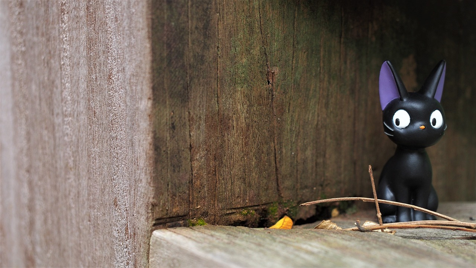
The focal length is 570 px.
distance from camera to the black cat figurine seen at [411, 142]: 24.4 cm
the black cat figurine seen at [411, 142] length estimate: 7.2 cm
